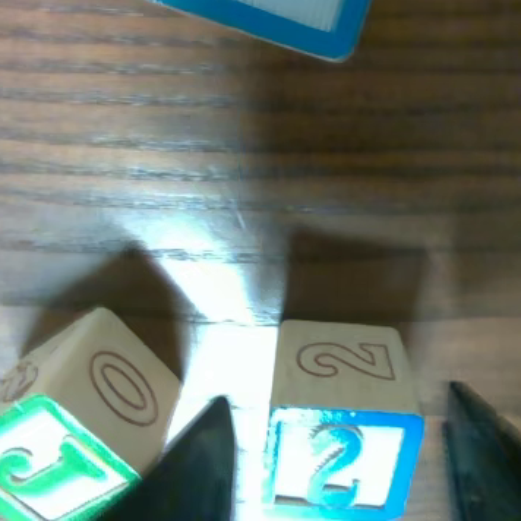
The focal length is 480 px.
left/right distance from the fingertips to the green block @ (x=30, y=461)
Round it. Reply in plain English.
The side-to-side move that centers the gripper on the green block @ (x=30, y=461) is 6 centimeters left.

